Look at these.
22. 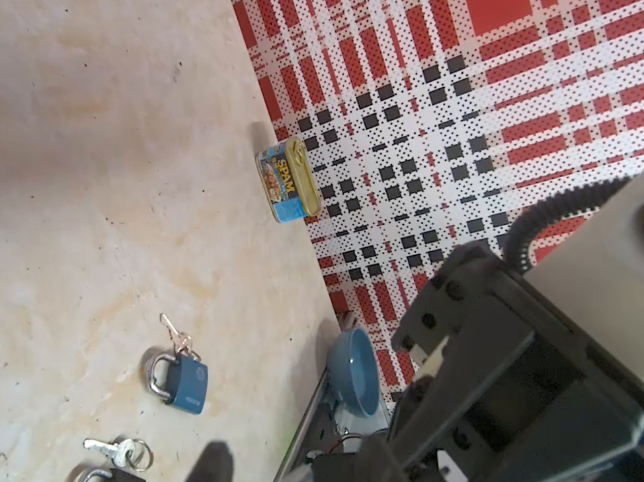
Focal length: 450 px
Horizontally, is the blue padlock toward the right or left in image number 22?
Left
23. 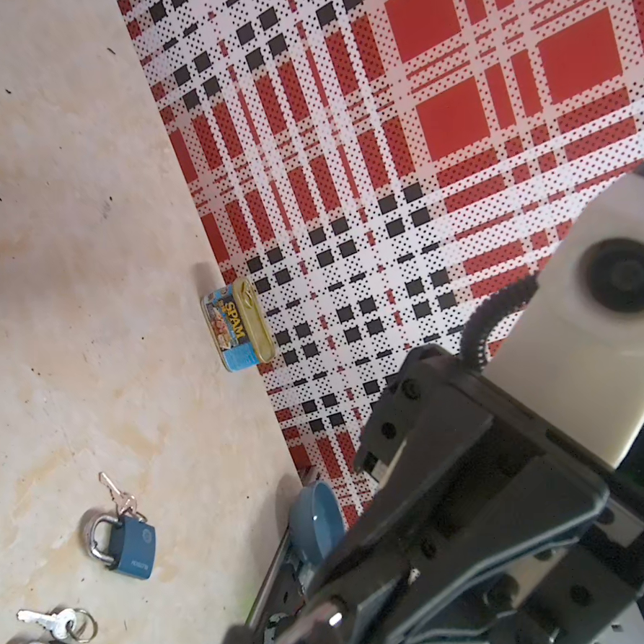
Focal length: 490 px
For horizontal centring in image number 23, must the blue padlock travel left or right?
Right
